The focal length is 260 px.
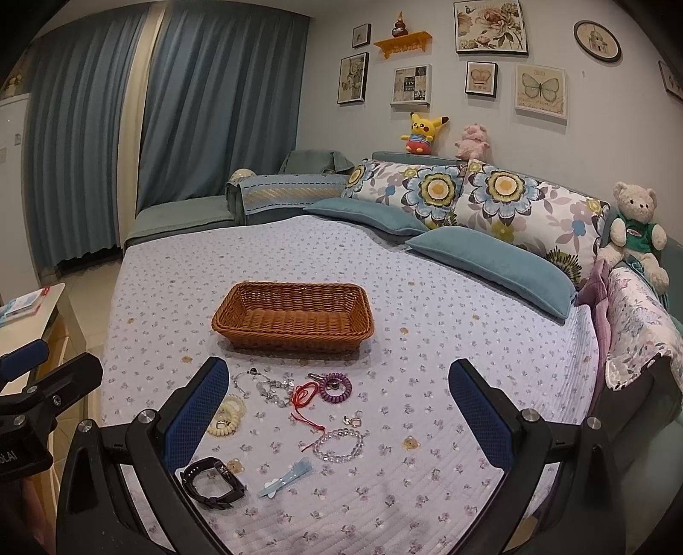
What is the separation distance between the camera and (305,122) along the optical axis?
222.5cm

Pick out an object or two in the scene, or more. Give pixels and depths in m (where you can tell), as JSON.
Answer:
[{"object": "light blue hair clip", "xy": [290, 478], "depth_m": 0.238}, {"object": "brown wicker basket", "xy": [292, 316], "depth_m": 0.547}, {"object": "silver bead chain", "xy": [267, 386]}, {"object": "cream coil bracelet", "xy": [226, 418]}, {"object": "clear bead bracelet", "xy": [339, 444]}, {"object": "purple coil band", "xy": [336, 386]}]

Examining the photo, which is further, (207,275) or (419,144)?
(419,144)

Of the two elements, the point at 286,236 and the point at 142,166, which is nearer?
the point at 286,236

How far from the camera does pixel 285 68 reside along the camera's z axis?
193.6cm

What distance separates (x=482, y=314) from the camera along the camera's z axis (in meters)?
0.613

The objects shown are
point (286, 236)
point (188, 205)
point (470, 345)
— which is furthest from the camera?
point (188, 205)

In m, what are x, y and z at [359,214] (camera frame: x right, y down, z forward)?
(0.085, -0.302, 1.103)

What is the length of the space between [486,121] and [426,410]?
1.397 metres

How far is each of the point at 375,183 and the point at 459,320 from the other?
0.952m

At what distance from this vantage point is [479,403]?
0.268 feet

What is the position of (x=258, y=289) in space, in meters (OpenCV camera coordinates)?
(-0.182, 0.013, 0.567)

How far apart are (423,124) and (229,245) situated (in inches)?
47.89

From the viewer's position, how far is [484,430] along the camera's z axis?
0.074 m

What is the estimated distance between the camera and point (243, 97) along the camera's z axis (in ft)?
6.117

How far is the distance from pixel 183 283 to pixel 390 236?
2.627 ft

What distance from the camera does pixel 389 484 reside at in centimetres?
23.6

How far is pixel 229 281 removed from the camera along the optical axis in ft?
2.220
